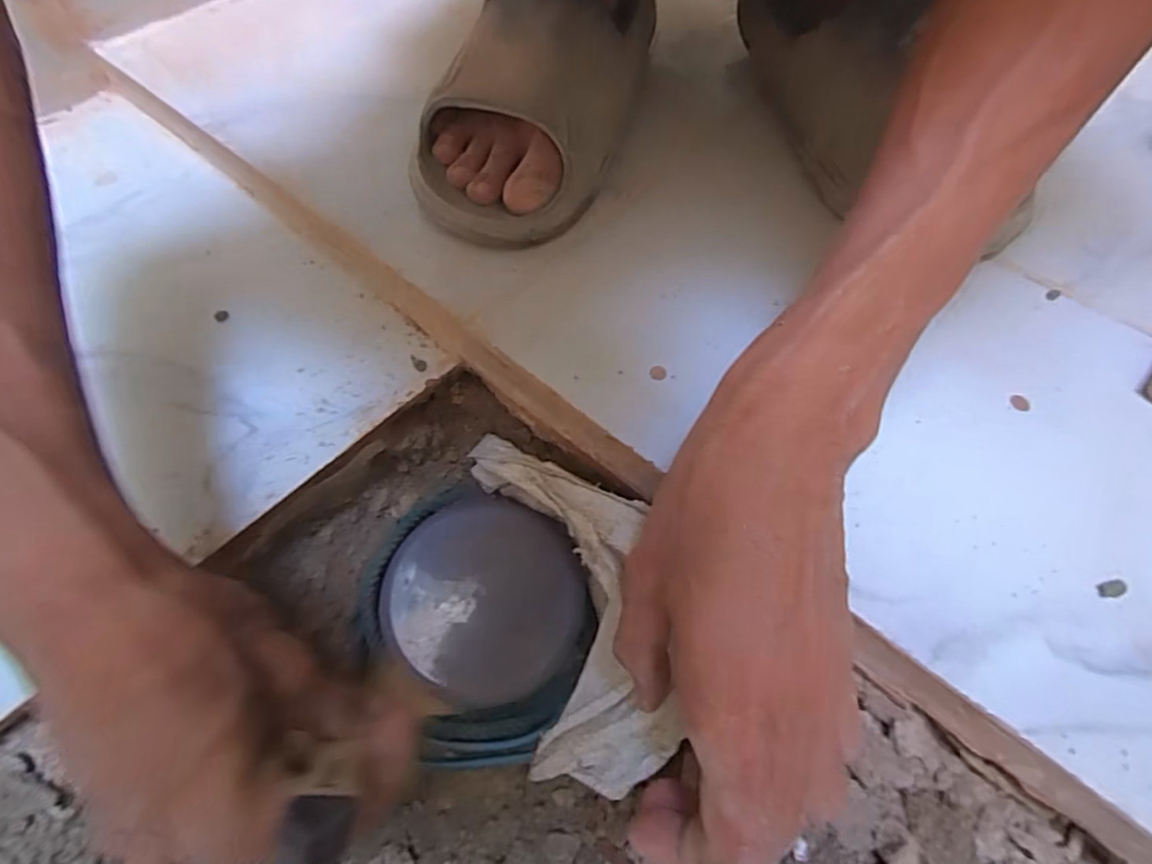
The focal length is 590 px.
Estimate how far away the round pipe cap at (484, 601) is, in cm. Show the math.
Edge pixels: (483, 491), (483, 709)
True size ≈ 12.8 cm
Apparent size = 709 − 491 = 218 px
Distance from the camera = focal length × true size / apparent size = 590 × 12.8 / 218 = 34.6 cm
